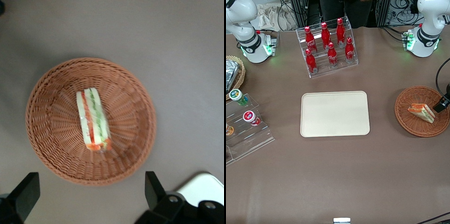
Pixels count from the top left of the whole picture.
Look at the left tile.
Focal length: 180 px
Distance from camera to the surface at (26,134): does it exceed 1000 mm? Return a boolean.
False
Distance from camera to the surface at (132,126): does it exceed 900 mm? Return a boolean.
False
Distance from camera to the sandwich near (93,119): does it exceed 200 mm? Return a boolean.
True
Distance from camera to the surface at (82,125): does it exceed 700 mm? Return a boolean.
False
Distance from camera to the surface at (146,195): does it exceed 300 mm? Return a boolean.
False
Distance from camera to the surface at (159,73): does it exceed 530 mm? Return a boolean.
False
